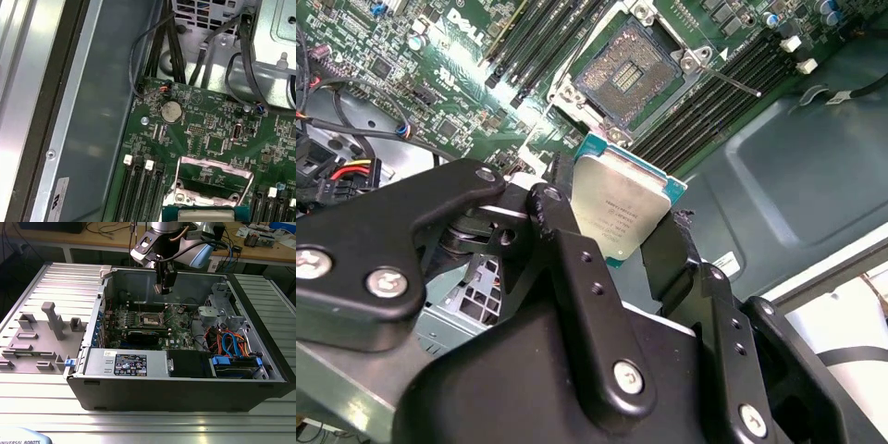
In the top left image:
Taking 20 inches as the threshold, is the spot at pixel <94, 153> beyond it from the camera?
no
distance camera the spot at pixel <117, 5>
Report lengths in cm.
20.2 centimetres
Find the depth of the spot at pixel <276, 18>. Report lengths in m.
0.218 metres
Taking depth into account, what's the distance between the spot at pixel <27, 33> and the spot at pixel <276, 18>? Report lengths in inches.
10.2 inches
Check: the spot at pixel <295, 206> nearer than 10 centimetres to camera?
no
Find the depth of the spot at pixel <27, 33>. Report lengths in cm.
35.4 centimetres
